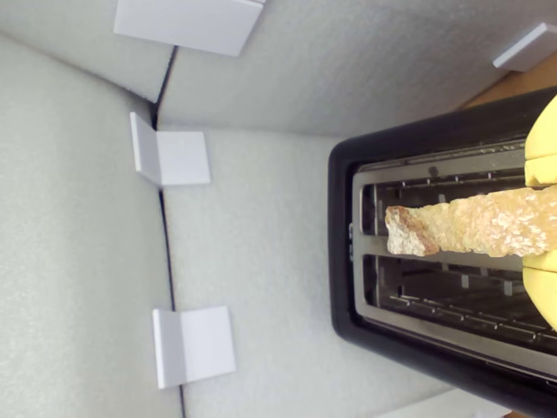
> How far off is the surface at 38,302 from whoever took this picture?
33.0cm
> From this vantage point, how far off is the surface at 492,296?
43.1cm
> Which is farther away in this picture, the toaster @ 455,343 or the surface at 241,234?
the surface at 241,234
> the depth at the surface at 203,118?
56.8cm
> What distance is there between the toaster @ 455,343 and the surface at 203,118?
39.9cm
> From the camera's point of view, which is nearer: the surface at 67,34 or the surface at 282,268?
the surface at 67,34
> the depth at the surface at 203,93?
52.3cm
